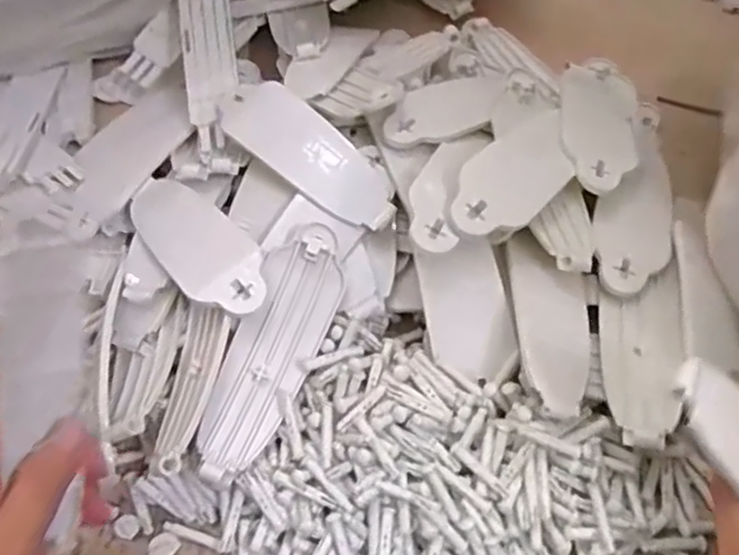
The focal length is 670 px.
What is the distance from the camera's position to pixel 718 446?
0.981 feet

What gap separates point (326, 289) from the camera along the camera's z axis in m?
0.417

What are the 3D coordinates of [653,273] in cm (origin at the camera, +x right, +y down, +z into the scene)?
(18.1, -0.3, 43.0)

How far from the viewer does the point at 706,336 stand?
39.2 centimetres

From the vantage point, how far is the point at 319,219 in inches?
17.01

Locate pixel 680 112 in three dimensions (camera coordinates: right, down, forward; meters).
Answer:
(0.257, -0.137, 0.557)

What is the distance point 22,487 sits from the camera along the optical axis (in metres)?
0.300

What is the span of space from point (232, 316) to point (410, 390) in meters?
0.114

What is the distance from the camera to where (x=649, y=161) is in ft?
1.579

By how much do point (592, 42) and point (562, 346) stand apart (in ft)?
1.428

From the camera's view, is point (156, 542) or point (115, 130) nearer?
point (156, 542)

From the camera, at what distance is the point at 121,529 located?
1.332 ft

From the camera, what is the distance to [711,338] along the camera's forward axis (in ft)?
1.285

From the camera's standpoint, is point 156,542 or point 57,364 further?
point 156,542

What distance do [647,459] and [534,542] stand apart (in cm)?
8.8

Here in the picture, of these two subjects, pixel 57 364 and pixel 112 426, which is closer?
pixel 57 364

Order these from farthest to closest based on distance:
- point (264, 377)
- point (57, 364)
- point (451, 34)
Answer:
point (451, 34) → point (264, 377) → point (57, 364)

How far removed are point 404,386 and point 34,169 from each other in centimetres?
34.9

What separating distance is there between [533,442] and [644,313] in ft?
0.398

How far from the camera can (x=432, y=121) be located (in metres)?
0.473

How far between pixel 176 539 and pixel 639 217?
356 millimetres

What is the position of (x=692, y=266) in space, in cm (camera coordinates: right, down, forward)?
(19.9, -0.7, 41.5)

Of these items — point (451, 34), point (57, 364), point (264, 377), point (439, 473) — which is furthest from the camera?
point (451, 34)
